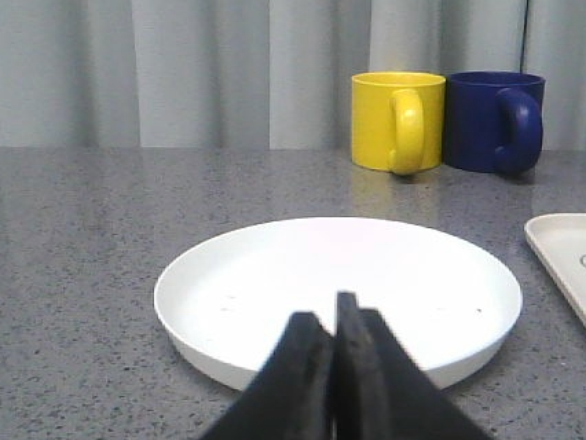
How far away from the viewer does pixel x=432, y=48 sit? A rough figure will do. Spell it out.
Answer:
Six hundred seventy-eight millimetres
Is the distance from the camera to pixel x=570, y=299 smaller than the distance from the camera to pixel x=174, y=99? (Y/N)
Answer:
Y
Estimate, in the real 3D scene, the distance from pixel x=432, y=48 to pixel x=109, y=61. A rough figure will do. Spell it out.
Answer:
Three hundred forty-two millimetres
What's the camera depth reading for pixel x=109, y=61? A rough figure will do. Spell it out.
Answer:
Seven hundred thirty millimetres
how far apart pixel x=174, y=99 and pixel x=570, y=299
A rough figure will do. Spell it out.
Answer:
Four hundred seventy-nine millimetres
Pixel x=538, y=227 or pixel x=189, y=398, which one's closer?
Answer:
Pixel x=189, y=398
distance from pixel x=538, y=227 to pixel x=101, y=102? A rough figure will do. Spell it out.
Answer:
Five hundred four millimetres
